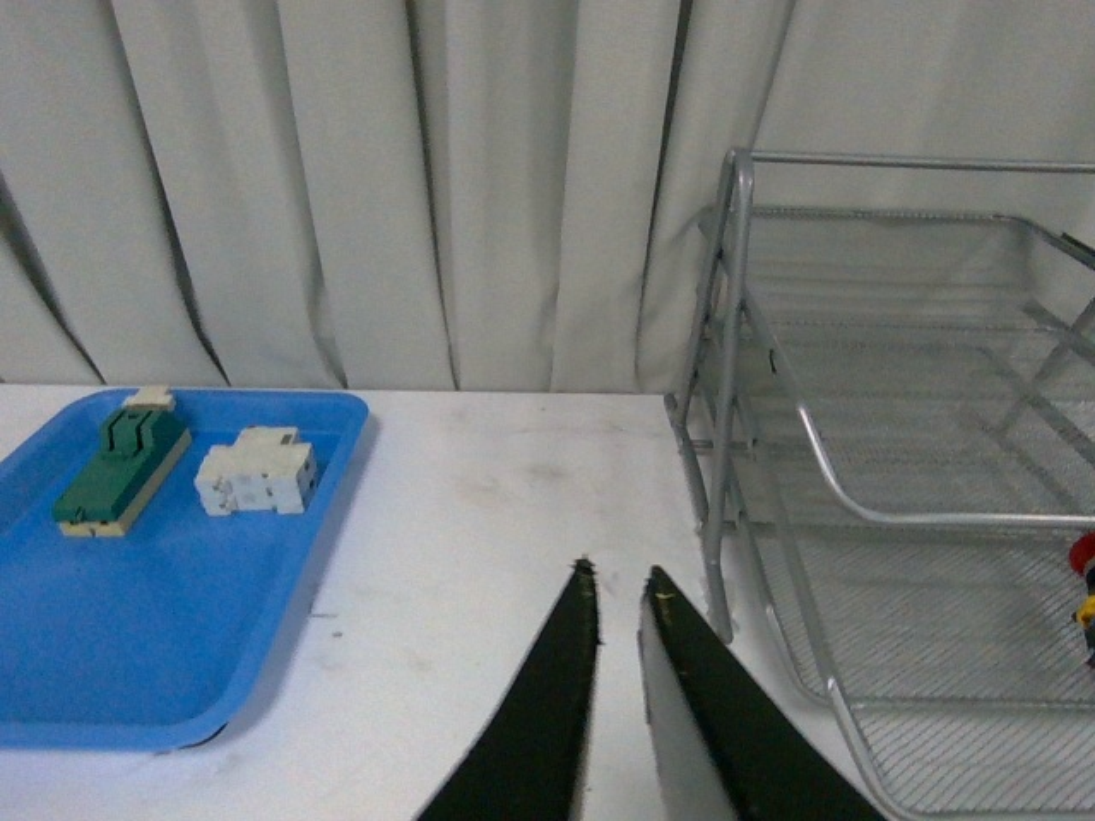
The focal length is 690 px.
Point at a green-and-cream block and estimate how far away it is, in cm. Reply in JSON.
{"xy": [120, 464], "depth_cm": 51.3}
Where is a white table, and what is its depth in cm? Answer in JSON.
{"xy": [498, 513], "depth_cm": 52.4}
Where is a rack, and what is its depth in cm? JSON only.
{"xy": [736, 341], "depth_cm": 41.7}
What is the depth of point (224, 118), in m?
0.50
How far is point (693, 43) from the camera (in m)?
0.47
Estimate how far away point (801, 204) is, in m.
0.52
